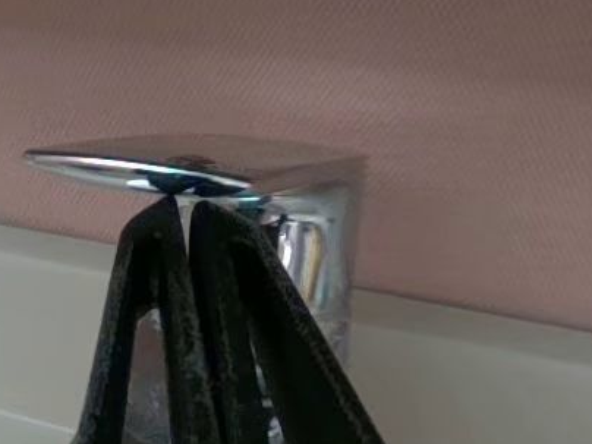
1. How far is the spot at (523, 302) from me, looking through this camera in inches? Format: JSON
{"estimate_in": 10.4}
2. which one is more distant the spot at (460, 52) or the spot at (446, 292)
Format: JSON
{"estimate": "spot at (446, 292)"}
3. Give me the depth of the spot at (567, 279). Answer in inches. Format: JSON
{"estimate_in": 10.2}
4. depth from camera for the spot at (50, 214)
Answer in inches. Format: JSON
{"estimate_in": 11.3}
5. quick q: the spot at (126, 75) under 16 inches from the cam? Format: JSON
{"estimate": true}
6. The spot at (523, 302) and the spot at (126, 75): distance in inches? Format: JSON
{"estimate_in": 4.8}
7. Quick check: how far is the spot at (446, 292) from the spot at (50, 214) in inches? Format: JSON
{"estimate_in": 4.7}
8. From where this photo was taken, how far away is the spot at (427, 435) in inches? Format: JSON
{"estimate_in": 11.1}
